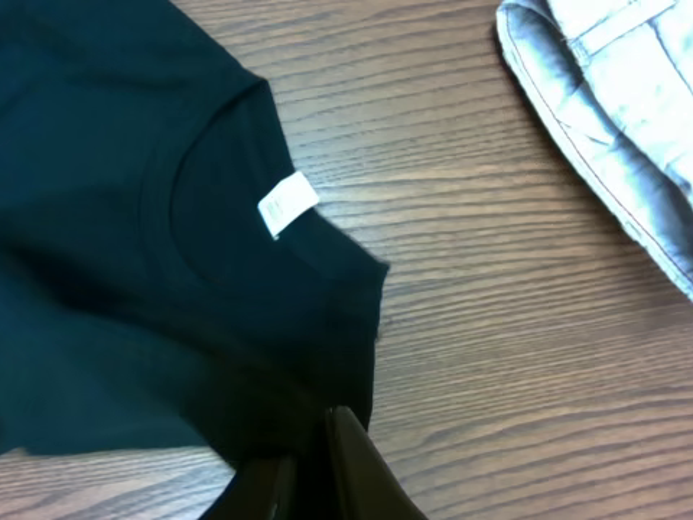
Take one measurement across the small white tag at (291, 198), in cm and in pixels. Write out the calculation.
Actual size ≈ 3.8 cm
Opposite edges: (264, 221), (310, 183)
Size in pixels = √((310 − 264)² + (221 − 183)²) = 60 px
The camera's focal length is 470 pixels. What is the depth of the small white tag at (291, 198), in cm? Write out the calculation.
Distance = focal length × actual size ÷ size in pixels = 470 × 3.8 ÷ 60 = 29.8 cm
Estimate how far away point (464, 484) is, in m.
0.290
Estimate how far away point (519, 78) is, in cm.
30.3
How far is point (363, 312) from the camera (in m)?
0.296
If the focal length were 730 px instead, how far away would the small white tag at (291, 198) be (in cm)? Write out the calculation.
Distance = focal length × actual size ÷ size in pixels = 730 × 3.8 ÷ 60 = 46.2 cm
